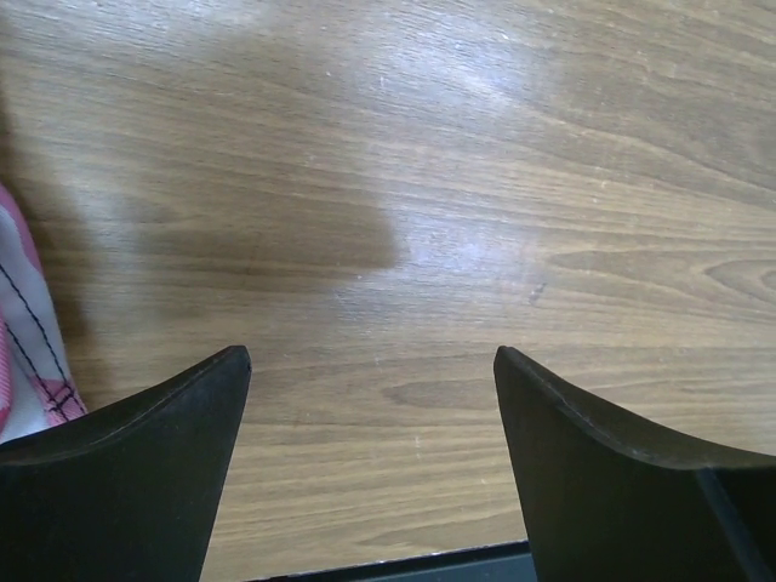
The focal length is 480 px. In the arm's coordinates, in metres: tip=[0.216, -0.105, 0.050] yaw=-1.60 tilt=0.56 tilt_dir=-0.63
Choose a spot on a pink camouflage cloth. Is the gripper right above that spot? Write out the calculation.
Pink camouflage cloth: at (39, 397)
Where the gripper would land: (340, 306)
Offset right in the image ≈ -0.095 m
Offset up in the image ≈ -0.002 m
Image right, in the arm's axes = (cos(yaw), sin(yaw)) = (cos(-1.60), sin(-1.60)) = (-0.029, -1.000)
Image up, in the arm's axes = (-sin(yaw), cos(yaw)) = (1.000, -0.029)
Move = offset right · image right + offset up · image up = -0.095 · (-0.029, -1.000) + (-0.002) · (1.000, -0.029) = (0.001, 0.095) m
Target = tip + move = (0.216, -0.105) + (0.001, 0.095) = (0.217, -0.010) m
Distance to move = √(0.001² + 0.095²) = 0.095 m
Lined up (within 0.02 m)? 0.095 ≥ 0.02, so no
